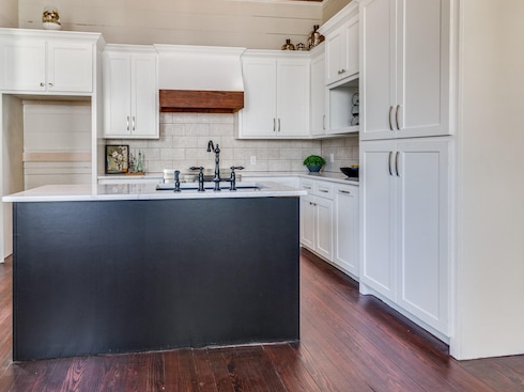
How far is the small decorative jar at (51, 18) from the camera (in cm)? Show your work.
Edge pixels: (52, 9), (52, 29)
Real size ≈ 21.7 cm
Size in the image = 29 - 9 = 20 px
Focal length ≈ 370 px
Depth = focal length · real size / size in the image = 370 · 21.7 / 20 = 401.4 cm
